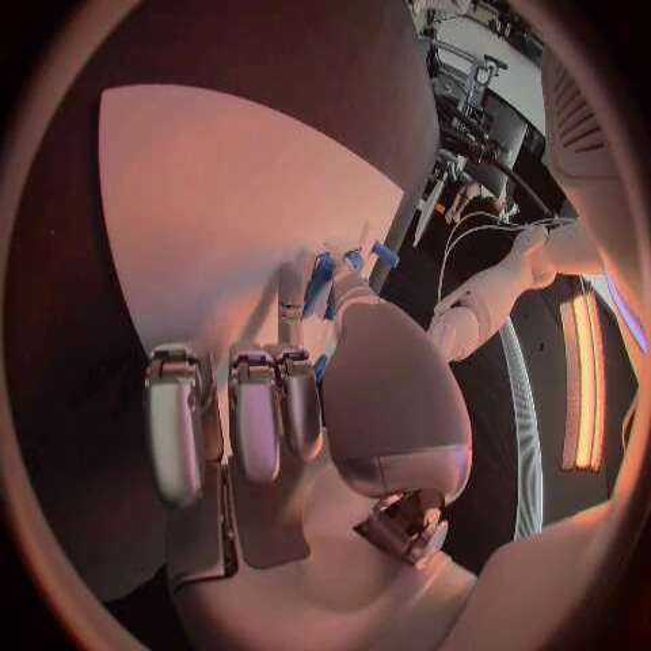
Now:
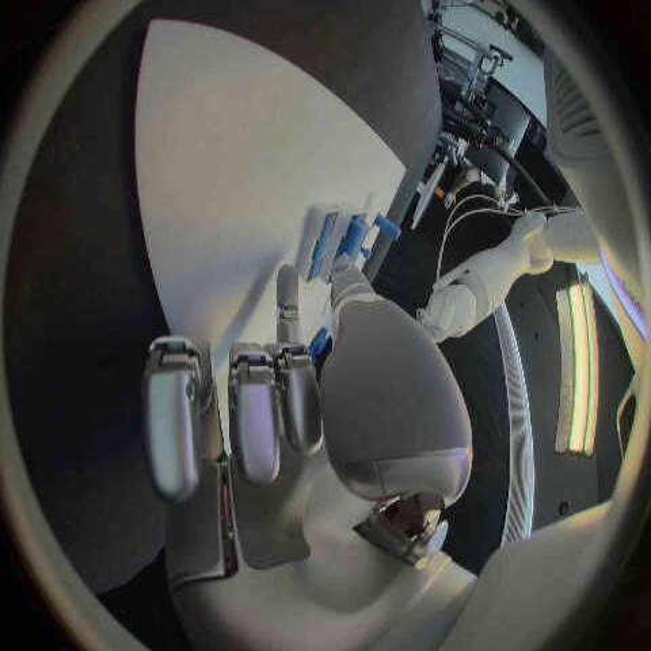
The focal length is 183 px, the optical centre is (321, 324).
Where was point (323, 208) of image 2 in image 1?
[313, 249]
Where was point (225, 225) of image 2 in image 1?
[208, 281]
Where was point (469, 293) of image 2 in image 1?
[471, 315]
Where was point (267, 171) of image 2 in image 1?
[249, 222]
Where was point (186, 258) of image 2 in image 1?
[171, 316]
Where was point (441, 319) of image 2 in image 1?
[442, 344]
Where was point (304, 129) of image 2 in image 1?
[286, 173]
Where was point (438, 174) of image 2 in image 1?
[438, 190]
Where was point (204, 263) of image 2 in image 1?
[190, 318]
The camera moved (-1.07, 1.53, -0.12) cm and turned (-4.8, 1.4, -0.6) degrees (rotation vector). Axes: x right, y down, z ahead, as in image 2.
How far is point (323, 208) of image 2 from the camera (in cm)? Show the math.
Same point in image 1: (313, 249)
Lens distortion: too large to triangulate
Estimated depth ≈ 14.3 cm
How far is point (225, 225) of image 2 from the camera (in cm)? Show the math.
Same point in image 1: (208, 281)
Lens distortion: too large to triangulate
Estimated depth ≈ 8.1 cm
